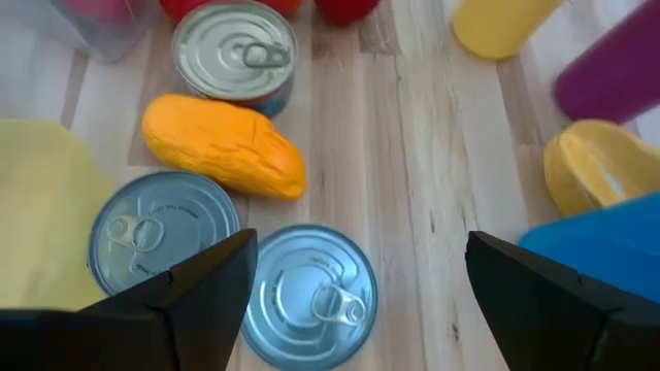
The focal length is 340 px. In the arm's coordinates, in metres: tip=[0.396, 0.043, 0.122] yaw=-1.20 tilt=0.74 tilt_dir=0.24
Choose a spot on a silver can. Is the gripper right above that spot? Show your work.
Silver can: at (308, 297)
Going straight down, the gripper lands at: (327, 278)
Error right in the picture ≈ -0.012 m
Error up in the picture ≈ -0.011 m
Picture right, in the arm's axes = (cos(yaw), sin(yaw)) = (cos(-1.20), sin(-1.20)) = (0.362, -0.932)
Picture up, in the arm's axes = (-sin(yaw), cos(yaw)) = (0.932, 0.362)
Move = error right × picture right + error up × picture up = -0.012 × (0.362, -0.932) + (-0.011) × (0.932, 0.362) = (-0.015, 0.007) m
Target = tip + move = (0.396, 0.043) + (-0.015, 0.007) = (0.381, 0.050) m
Length of the move = √((-0.015)² + 0.007²) = 0.017 m
Lined up (within 0.02 m)? 0.017 < 0.02, so yes
